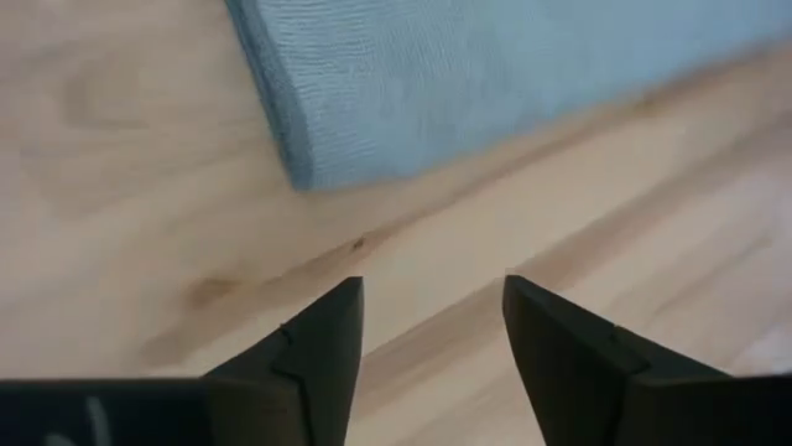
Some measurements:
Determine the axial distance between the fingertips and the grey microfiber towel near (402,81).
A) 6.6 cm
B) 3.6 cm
A
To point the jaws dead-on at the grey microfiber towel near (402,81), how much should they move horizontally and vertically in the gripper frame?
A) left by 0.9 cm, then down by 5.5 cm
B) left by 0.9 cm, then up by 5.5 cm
B
